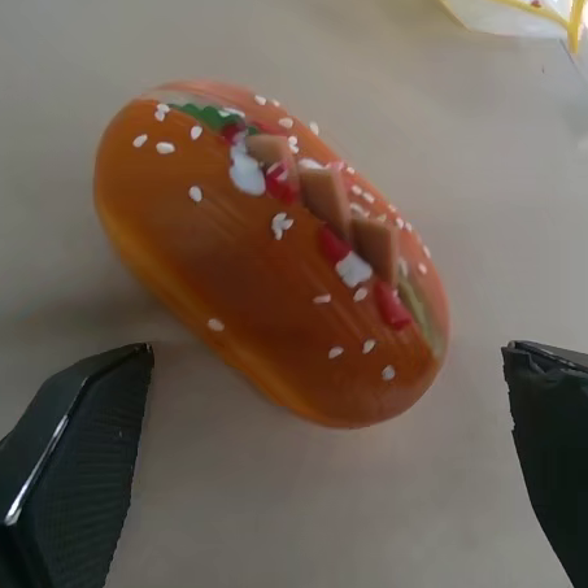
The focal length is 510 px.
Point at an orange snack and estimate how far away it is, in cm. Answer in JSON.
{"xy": [207, 210], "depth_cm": 8.6}
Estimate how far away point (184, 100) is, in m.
0.09
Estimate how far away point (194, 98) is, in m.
0.10
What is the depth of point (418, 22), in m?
0.19
